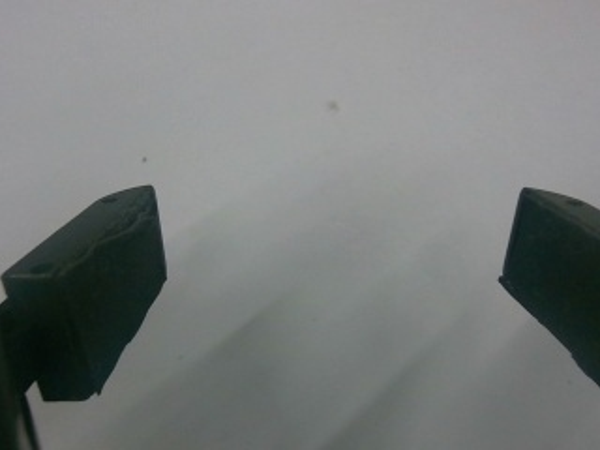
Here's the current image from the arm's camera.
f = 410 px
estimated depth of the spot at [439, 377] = 0.117 m
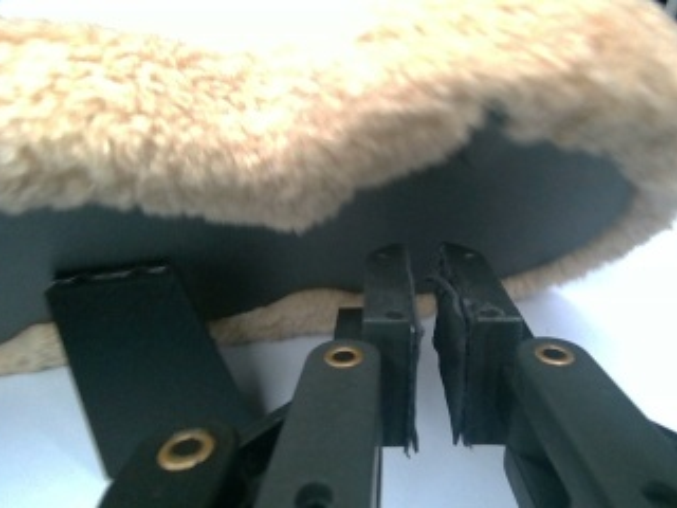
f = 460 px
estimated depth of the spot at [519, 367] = 0.067 m
